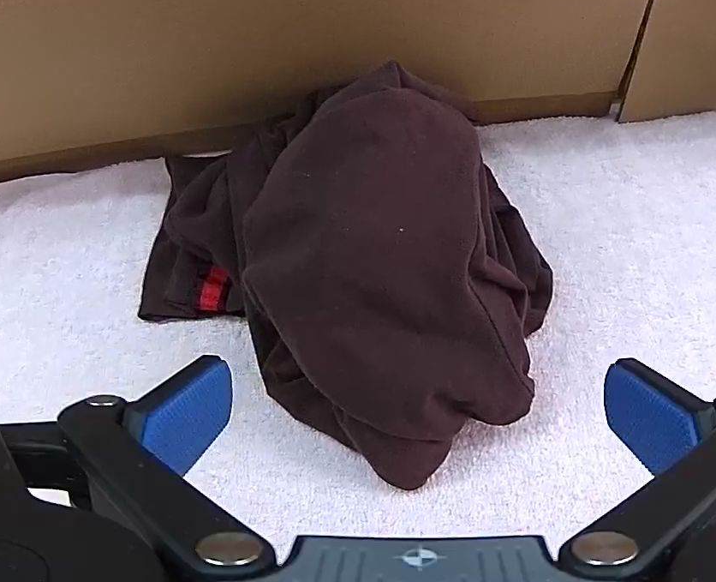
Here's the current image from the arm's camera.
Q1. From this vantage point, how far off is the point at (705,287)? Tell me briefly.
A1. 29.7 centimeters, roughly.

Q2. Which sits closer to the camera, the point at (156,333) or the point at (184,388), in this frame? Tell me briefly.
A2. The point at (184,388) is closer to the camera.

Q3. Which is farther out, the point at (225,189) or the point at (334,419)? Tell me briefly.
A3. the point at (225,189)

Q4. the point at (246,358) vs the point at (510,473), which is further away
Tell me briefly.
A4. Looks like the point at (246,358).

